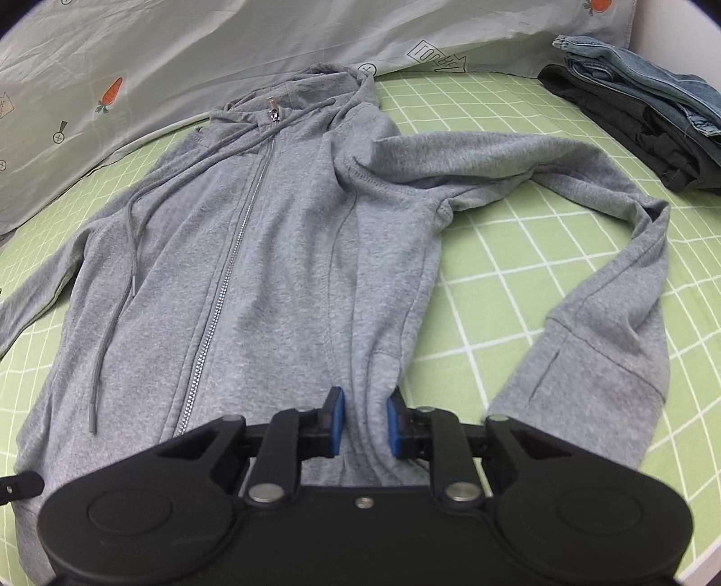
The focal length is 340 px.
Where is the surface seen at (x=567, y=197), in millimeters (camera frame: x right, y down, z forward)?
(170, -98, 236)

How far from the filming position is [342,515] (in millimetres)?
50

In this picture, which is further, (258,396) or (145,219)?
(145,219)

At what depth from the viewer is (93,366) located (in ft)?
0.548

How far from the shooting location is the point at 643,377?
12.5cm

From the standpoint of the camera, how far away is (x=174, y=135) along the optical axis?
430mm

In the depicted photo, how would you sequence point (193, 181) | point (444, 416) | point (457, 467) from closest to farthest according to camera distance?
point (457, 467), point (444, 416), point (193, 181)

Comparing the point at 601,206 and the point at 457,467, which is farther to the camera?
the point at 601,206

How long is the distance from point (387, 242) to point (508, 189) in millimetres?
121

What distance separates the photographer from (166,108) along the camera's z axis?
0.415 m

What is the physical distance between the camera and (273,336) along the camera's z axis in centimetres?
17.7

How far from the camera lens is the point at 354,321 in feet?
0.567

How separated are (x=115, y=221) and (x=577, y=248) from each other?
403 millimetres

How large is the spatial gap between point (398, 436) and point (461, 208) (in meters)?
0.182

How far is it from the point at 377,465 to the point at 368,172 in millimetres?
201

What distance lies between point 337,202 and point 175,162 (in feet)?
0.757

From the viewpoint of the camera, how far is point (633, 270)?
16.2 centimetres

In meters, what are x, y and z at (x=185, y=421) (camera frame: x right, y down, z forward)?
(-0.089, 0.053, 0.140)

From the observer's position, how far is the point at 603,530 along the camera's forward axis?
3.7 cm

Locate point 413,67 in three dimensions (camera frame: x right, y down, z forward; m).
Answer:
(0.074, -0.394, 0.429)

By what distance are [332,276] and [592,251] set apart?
18.9 centimetres

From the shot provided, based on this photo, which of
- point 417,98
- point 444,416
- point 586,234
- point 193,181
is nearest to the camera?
point 444,416

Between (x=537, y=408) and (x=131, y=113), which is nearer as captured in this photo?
(x=537, y=408)
